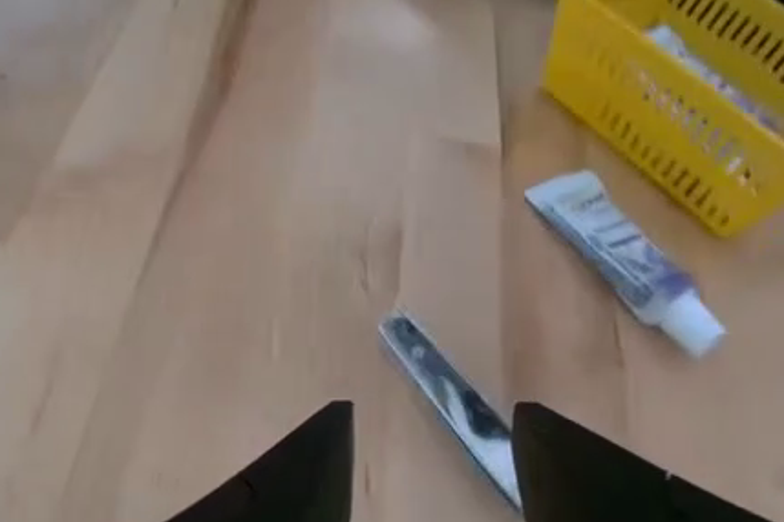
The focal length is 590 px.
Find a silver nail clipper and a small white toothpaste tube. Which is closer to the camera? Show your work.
Silver nail clipper: pixel (474, 422), depth ≈ 19.2 cm
Small white toothpaste tube: pixel (656, 289), depth ≈ 23.5 cm
Comparison: 19.2 < 23.5
Answer: silver nail clipper
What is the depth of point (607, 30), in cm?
27.2
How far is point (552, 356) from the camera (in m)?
0.227
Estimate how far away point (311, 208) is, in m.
0.240
